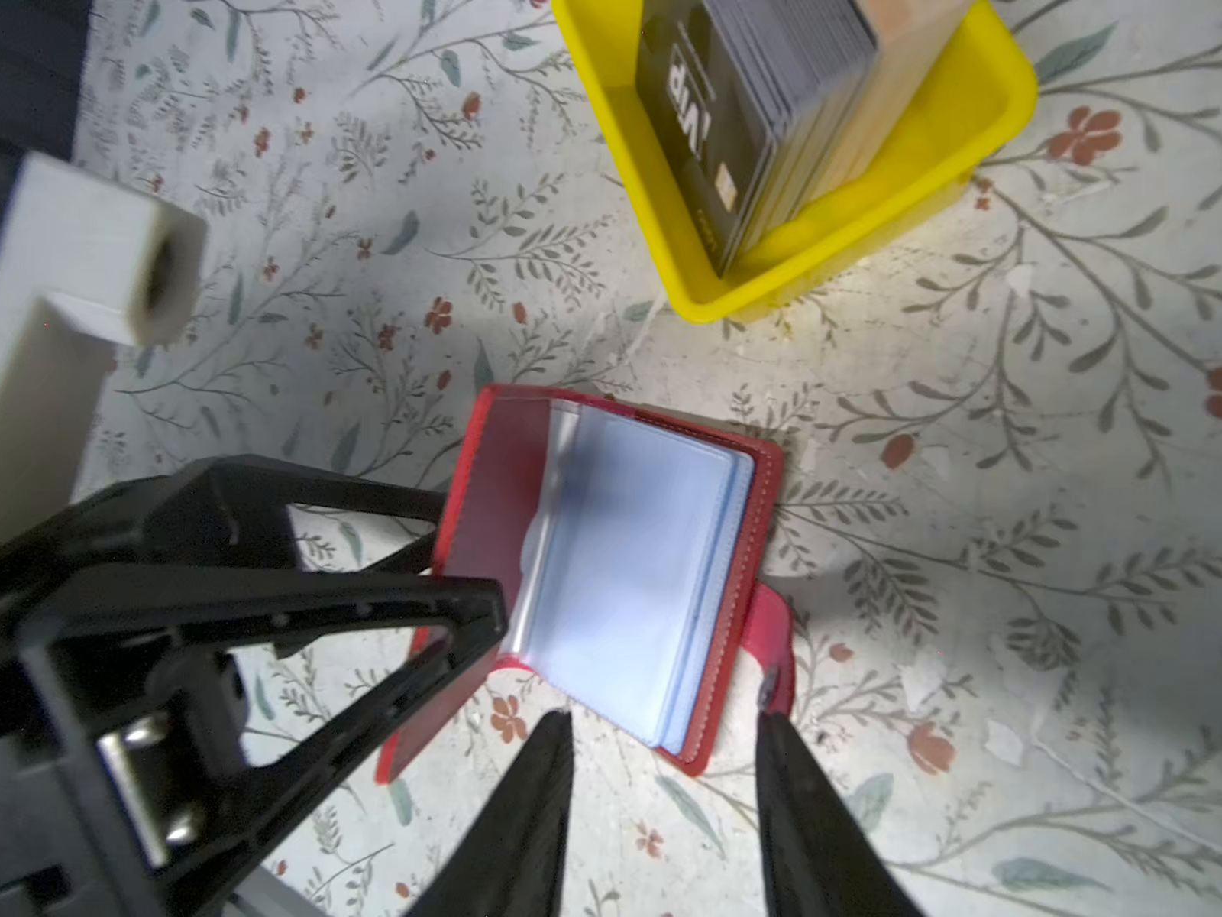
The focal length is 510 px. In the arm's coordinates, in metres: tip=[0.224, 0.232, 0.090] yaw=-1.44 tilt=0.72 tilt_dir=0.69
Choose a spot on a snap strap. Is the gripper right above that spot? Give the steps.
Snap strap: at (776, 652)
Going straight down, the gripper lands at: (769, 656)
Offset right in the picture ~ 0.002 m
Offset up in the picture ~ 0.002 m
Picture right, in the arm's axes = (cos(yaw), sin(yaw)) = (cos(-1.44), sin(-1.44)) = (0.130, -0.991)
Picture up, in the arm's axes = (-sin(yaw), cos(yaw)) = (0.991, 0.130)
Move = offset right * picture right + offset up * picture up = 0.002 * (0.130, -0.991) + 0.002 * (0.991, 0.130) = (0.002, -0.002) m
Target = tip + move = (0.224, 0.232) + (0.002, -0.002) = (0.226, 0.230) m
Length of the move = sqrt(0.002**2 + (-0.002)**2) = 0.003 m
Lined up (within 0.02 m)? 0.003 < 0.02, so yes
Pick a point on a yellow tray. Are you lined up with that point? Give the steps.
Yellow tray: at (869, 231)
Going straight down, the gripper lands at: (769, 656)
Offset right in the picture ~ 0.036 m
Offset up in the picture ~ 0.105 m
Picture right, in the arm's axes = (cos(yaw), sin(yaw)) = (cos(-1.44), sin(-1.44)) = (0.130, -0.991)
Picture up, in the arm's axes = (-sin(yaw), cos(yaw)) = (0.991, 0.130)
Move = offset right * picture right + offset up * picture up = 0.036 * (0.130, -0.991) + 0.105 * (0.991, 0.130) = (0.109, -0.022) m
Target = tip + move = (0.224, 0.232) + (0.109, -0.022) = (0.333, 0.210) m
Length of the move = sqrt(0.109**2 + (-0.022)**2) = 0.111 m
Lined up (within 0.02 m)? 0.111 >= 0.02, so no
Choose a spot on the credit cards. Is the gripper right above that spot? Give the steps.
Credit cards: at (752, 105)
Going straight down, the gripper lands at: (769, 656)
Offset right in the picture ~ 0.010 m, ignoring height (the point only appears left of the landing spot because of the viewpoint)
Offset up in the picture ~ 0.137 m
Picture right, in the arm's axes = (cos(yaw), sin(yaw)) = (cos(-1.44), sin(-1.44)) = (0.130, -0.991)
Picture up, in the arm's axes = (-sin(yaw), cos(yaw)) = (0.991, 0.130)
Move = offset right * picture right + offset up * picture up = 0.010 * (0.130, -0.991) + 0.137 * (0.991, 0.130) = (0.137, 0.008) m
Target = tip + move = (0.224, 0.232) + (0.137, 0.008) = (0.361, 0.240) m
Length of the move = sqrt(0.137**2 + 0.008**2) = 0.137 m
Lined up (within 0.02 m)? 0.137 >= 0.02, so no
